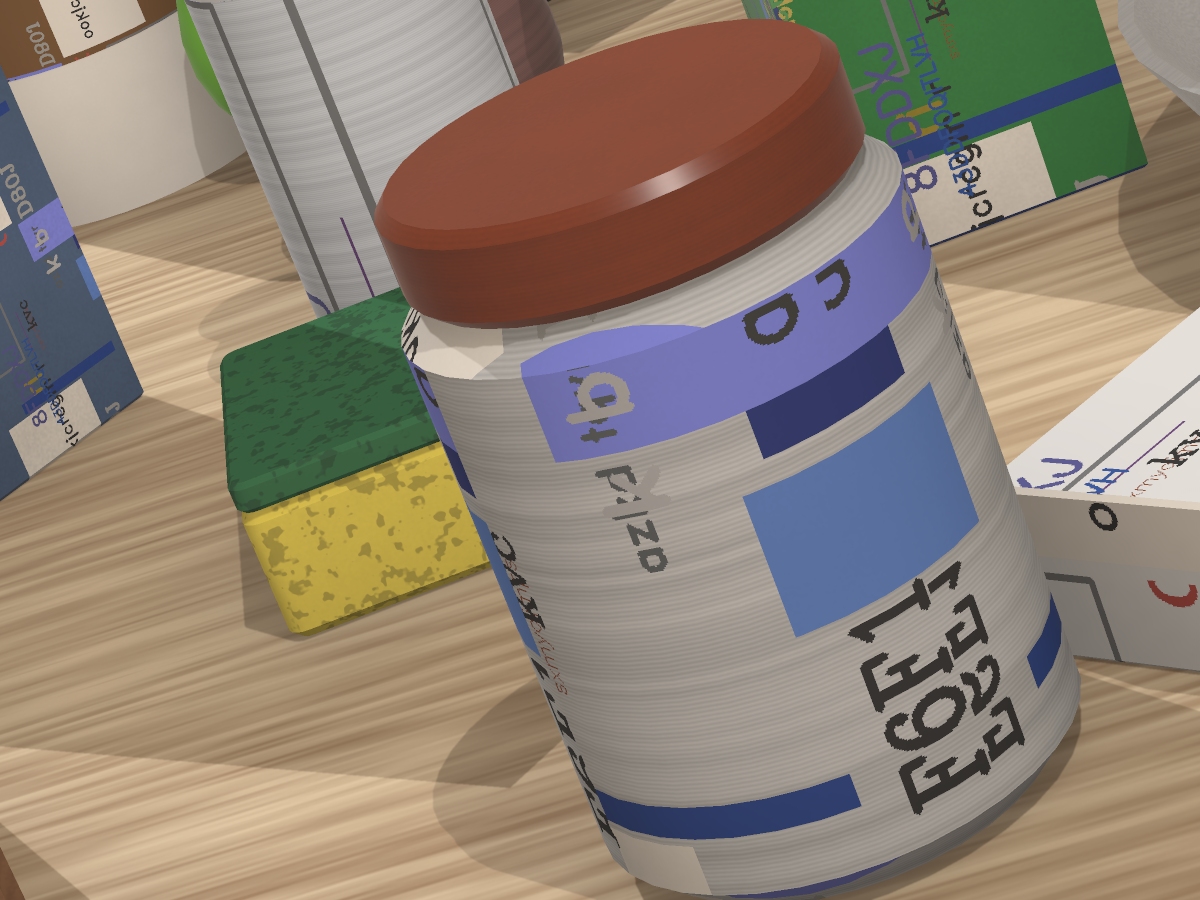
Distance of the jar at (730, 463) from the lens?
a) 52.7 centimetres
b) 30.2 centimetres
a
Distance of the point at (20, 381) from the lens?
a) 83.0 centimetres
b) 179.4 centimetres
a
Distance of the point at (295, 539) from the lens?
a) 69.8 centimetres
b) 113.6 centimetres
a
Distance of the point at (781, 162) from the lens?
a) 52.3 centimetres
b) 108.5 centimetres
c) 466.0 centimetres
d) 224.8 centimetres
a
Distance of the point at (179, 30) from the lens?
a) 97.8 centimetres
b) 66.0 centimetres
a
Distance of the point at (1103, 835) from the lens?
a) 31.3 centimetres
b) 17.8 centimetres
c) 10.2 centimetres
d) 54.9 centimetres
d
